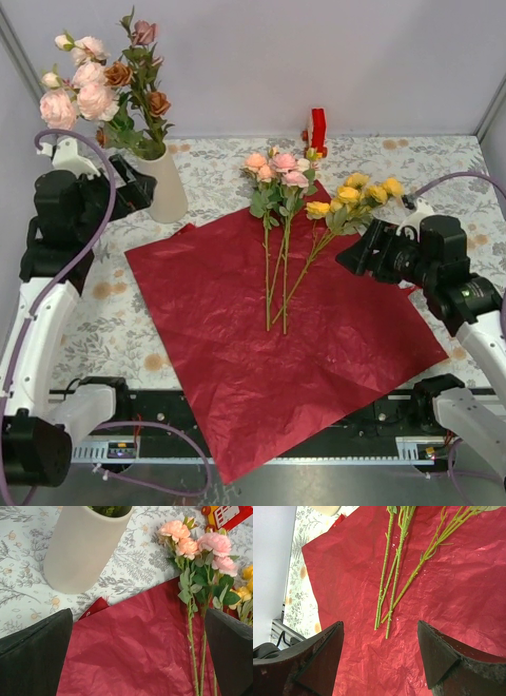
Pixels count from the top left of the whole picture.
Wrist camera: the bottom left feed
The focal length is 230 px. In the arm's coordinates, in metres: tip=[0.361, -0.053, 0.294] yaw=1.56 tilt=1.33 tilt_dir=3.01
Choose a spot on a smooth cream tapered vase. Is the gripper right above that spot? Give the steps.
Smooth cream tapered vase: pixel (79, 544)
Going straight down, the gripper lands at: (67, 662)
Gap right in the image ≈ -0.027 m, after correcting for the viewing angle (in raw pixels, the point is right of the landing spot)
Gap up in the image ≈ 0.119 m
Image right, in the arm's axes = (cos(yaw), sin(yaw)) = (cos(1.56), sin(1.56)) = (0.011, 1.000)
Image up, in the arm's axes = (-sin(yaw), cos(yaw)) = (-1.000, 0.011)
Move = gap right × image right + gap up × image up = -0.027 × (0.011, 1.000) + 0.119 × (-1.000, 0.011) = (-0.119, -0.026) m
Target = tip + move = (0.361, -0.053) + (-0.119, -0.026) = (0.242, -0.079) m
Length of the move = √((-0.119)² + (-0.026)²) = 0.122 m
Lined up (within 0.02 m)? 0.122 ≥ 0.02, so no
